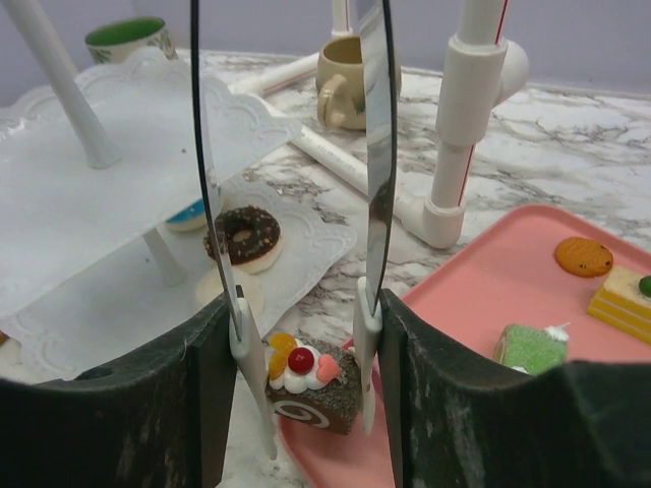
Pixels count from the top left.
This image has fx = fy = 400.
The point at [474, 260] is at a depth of 33.8 centimetres.
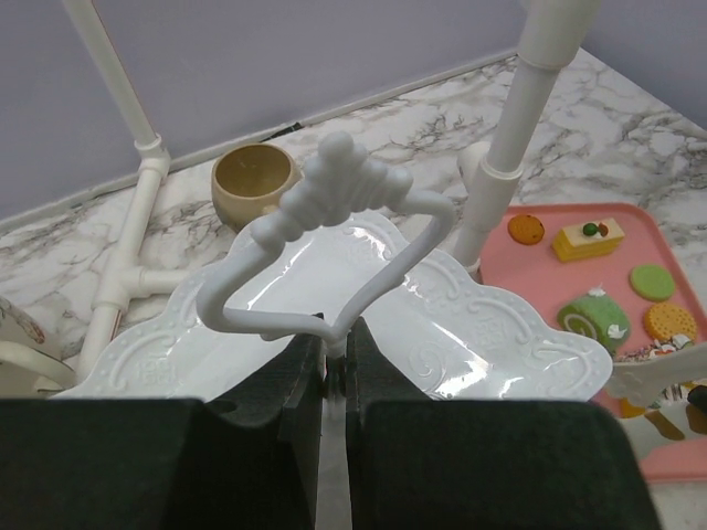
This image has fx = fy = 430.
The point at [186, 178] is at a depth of 57.0 centimetres.
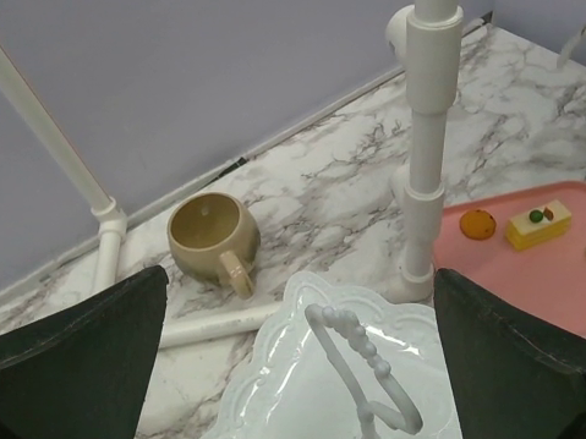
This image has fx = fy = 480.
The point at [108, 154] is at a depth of 62.3 centimetres.
